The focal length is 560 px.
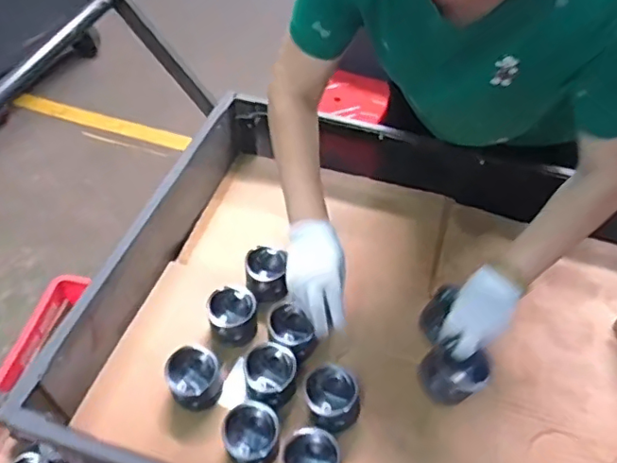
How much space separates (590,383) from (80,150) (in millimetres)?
1801

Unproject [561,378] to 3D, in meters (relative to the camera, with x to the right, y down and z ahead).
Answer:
(0.442, 0.256, 0.984)

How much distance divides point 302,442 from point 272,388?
9.3 centimetres

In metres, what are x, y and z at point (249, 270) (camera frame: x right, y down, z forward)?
(-0.107, 0.072, 1.033)

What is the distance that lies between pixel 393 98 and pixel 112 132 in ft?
4.101

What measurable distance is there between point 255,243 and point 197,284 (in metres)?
0.133

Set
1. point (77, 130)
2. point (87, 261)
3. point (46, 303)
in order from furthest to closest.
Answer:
point (77, 130) > point (87, 261) > point (46, 303)

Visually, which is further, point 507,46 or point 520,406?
point 520,406

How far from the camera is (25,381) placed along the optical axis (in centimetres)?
81.1

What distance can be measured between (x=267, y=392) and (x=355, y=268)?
30.0cm

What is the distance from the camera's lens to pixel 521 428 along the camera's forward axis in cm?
91.1

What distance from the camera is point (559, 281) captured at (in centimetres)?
113.2

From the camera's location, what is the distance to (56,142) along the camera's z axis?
209.7 centimetres

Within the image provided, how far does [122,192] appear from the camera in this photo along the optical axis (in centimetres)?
193.1

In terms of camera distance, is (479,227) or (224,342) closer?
(224,342)

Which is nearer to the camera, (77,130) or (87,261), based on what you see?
(87,261)

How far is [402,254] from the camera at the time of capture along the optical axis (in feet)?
3.700

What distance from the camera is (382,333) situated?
1023 millimetres

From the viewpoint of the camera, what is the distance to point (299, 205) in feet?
2.887

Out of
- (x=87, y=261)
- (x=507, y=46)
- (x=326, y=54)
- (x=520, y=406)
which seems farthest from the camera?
(x=87, y=261)

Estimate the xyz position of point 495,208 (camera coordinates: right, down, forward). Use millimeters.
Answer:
(397, -49, 1197)

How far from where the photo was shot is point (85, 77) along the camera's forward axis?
7.812 feet

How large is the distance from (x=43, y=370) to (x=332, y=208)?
599 mm
